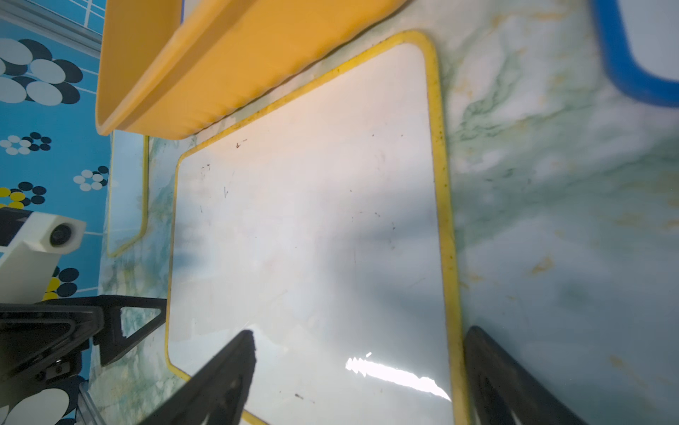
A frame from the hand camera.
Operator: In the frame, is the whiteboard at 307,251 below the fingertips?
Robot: No.
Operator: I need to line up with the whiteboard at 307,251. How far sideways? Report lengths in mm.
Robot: 26 millimeters left.
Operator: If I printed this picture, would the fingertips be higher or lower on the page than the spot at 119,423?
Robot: Higher.
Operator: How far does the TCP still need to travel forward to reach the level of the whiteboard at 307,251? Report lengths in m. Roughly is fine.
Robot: Roughly 0.06 meters.
